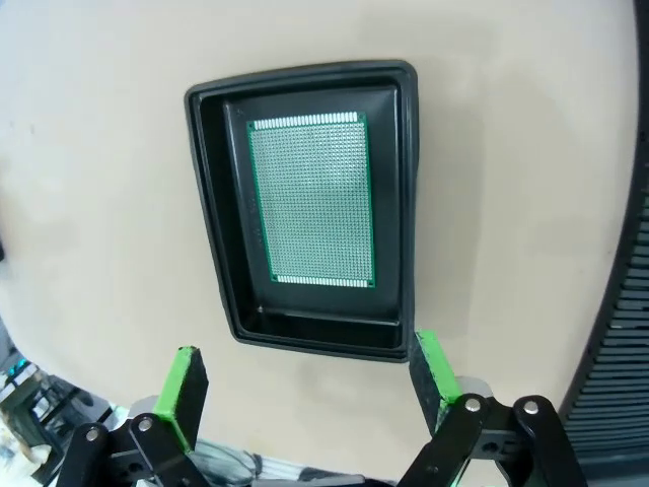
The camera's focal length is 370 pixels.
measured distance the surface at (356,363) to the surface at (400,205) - 140 millimeters.
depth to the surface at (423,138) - 206 millimeters.
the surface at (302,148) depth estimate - 227 millimeters.
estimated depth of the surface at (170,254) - 298 millimeters.
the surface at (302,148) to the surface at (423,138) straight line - 76 millimeters.
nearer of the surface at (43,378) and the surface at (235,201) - The surface at (235,201).
